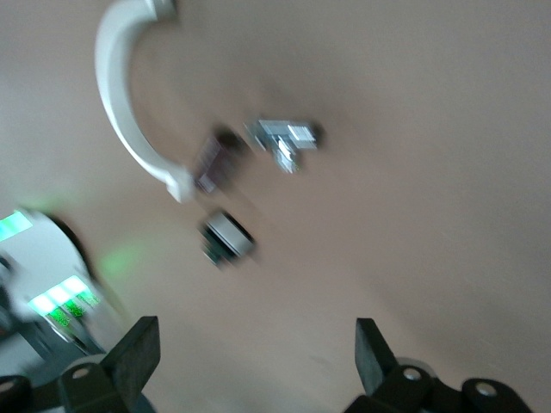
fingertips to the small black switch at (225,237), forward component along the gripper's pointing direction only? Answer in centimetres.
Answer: The small black switch at (225,237): 17.5 centimetres.
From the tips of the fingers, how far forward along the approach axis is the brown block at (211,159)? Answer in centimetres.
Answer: 15.0 centimetres forward.
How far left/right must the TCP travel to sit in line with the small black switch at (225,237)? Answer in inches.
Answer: About 1.7 inches left, I think.
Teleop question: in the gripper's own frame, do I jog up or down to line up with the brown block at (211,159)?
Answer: The gripper should go up.
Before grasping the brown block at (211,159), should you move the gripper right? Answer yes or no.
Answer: no
